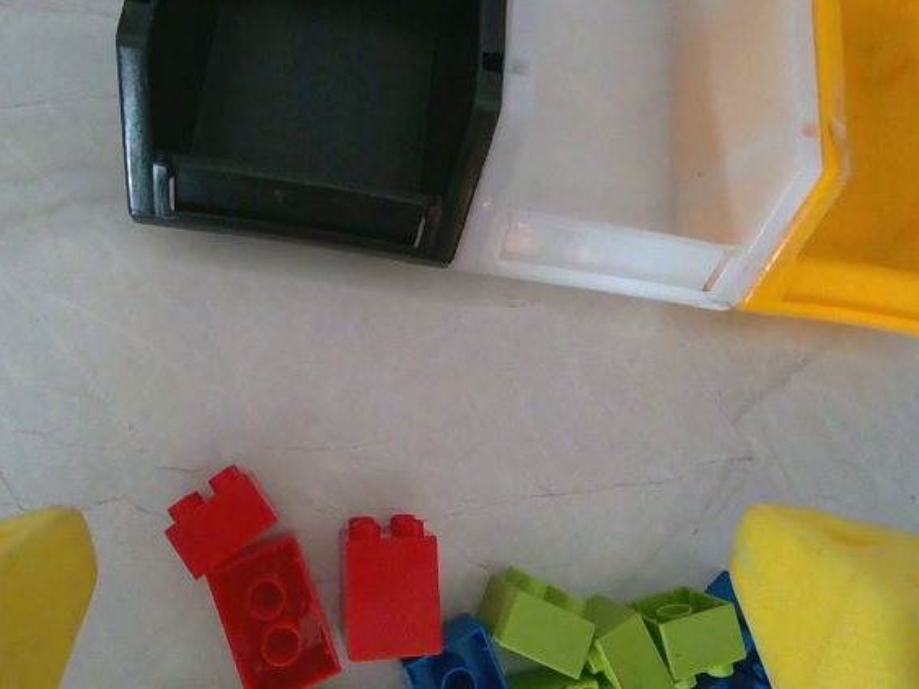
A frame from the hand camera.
the lime green brick at pixel (533,619) - width (m): 0.04
estimated 3D distance, the blue lego at pixel (468,663) to the black container at pixel (312,52) (m): 0.26
